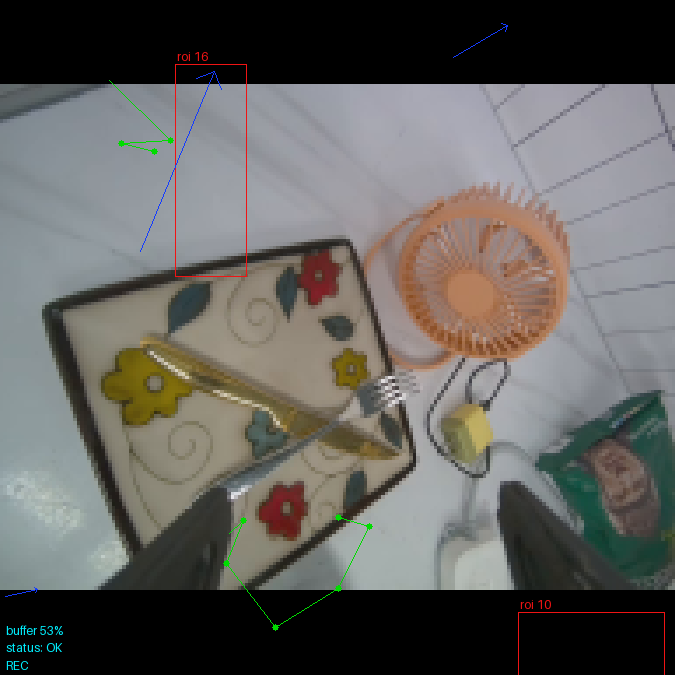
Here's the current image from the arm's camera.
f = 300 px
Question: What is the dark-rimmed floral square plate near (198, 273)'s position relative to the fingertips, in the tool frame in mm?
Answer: 105 mm to the left, then 23 mm up, then 141 mm forward

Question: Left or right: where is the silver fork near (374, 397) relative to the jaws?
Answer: Right

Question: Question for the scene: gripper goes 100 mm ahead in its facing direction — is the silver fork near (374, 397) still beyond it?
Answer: Yep

